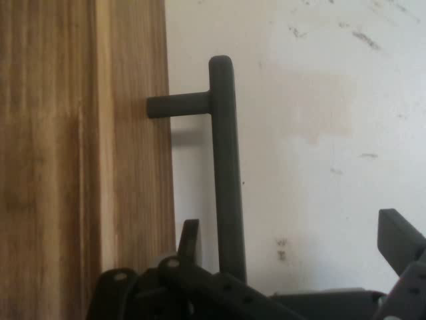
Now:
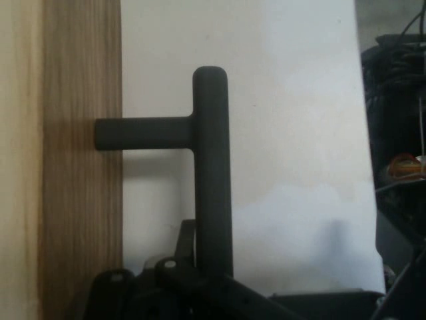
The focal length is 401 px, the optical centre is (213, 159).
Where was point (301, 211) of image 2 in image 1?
out of view
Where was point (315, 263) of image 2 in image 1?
out of view
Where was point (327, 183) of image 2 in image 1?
out of view
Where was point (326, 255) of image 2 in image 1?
out of view
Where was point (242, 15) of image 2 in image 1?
out of view
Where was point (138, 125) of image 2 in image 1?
moved
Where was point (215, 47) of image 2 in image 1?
out of view
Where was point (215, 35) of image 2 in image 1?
out of view
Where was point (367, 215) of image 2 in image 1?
out of view
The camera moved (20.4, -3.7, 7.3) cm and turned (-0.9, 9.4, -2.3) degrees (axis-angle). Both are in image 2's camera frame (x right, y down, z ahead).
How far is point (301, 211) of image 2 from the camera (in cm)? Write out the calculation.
Match in image 1: out of view, so can't triangulate
Depth ~ 22.5 cm
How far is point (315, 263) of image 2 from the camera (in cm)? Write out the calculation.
Match in image 1: out of view, so can't triangulate
Depth ~ 22.2 cm
